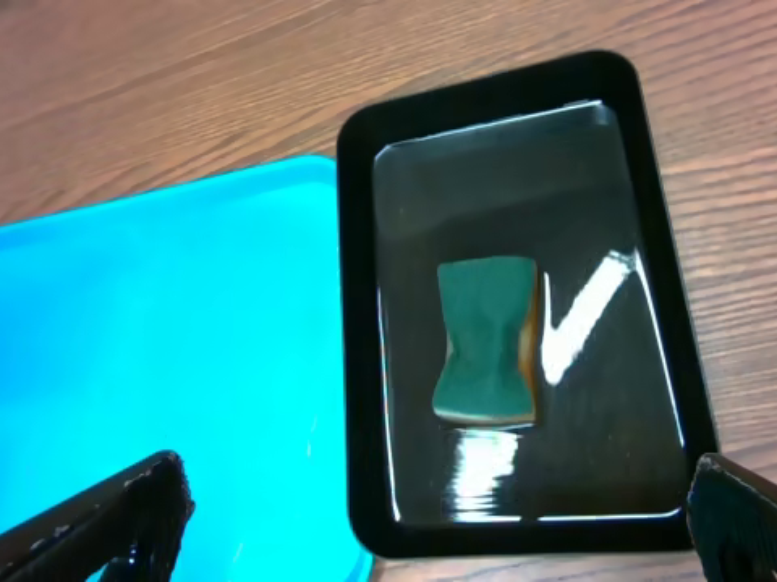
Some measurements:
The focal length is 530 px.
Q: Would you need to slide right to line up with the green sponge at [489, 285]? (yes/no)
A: Yes.
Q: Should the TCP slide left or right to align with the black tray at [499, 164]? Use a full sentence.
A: Compared with the jaws, the black tray at [499, 164] is off to the right.
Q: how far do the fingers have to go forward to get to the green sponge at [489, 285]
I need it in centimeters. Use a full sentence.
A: Projected onto the approach axis, the distance from the fingertips to the green sponge at [489, 285] comes to 20.3 centimeters.
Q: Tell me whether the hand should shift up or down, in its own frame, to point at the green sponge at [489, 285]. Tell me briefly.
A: Go down.
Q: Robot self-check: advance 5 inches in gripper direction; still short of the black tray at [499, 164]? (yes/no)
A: Yes.
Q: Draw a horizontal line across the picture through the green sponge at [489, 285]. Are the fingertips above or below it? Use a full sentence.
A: In the picture, the fingertips are below the green sponge at [489, 285].
